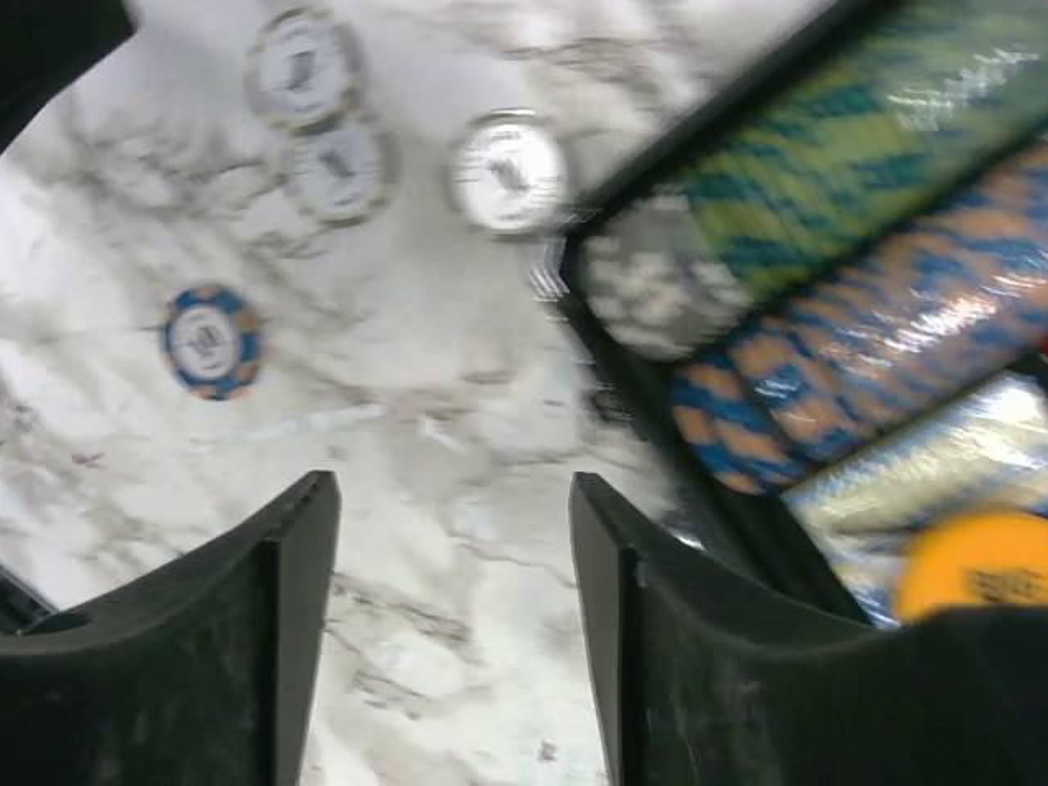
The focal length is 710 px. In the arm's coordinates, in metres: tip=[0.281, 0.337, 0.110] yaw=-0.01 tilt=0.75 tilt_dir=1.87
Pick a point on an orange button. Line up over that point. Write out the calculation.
Orange button: pixel (1002, 565)
Spot straight below the gripper: (543, 407)
Offset right in the image ≈ 0.123 m
Offset up in the image ≈ -0.028 m
Image right, in the arm's axes = (cos(yaw), sin(yaw)) = (cos(-0.01), sin(-0.01)) = (1.000, -0.010)
Image up, in the arm's axes = (-sin(yaw), cos(yaw)) = (0.010, 1.000)
Move = offset right · image right + offset up · image up = 0.123 · (1.000, -0.010) + (-0.028) · (0.010, 1.000) = (0.123, -0.029) m
New position = tip + move = (0.281, 0.337) + (0.123, -0.029) = (0.404, 0.308) m
Distance to move = √(0.123² + (-0.029)²) = 0.126 m
Lined up already (within 0.02 m)? 0.126 ≥ 0.02, so no
